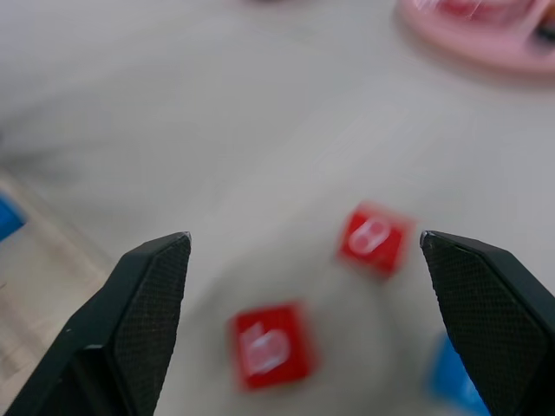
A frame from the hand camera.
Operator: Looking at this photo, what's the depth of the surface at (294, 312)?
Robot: 6.0 in
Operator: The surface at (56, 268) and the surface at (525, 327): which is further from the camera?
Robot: The surface at (56, 268)
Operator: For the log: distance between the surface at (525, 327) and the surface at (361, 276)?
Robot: 4.3 in
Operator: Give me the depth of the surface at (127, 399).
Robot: 2.4 in
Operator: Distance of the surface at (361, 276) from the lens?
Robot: 6.7 in
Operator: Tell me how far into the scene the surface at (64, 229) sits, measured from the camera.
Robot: 7.1 in
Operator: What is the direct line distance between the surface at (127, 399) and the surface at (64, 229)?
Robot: 5.9 in
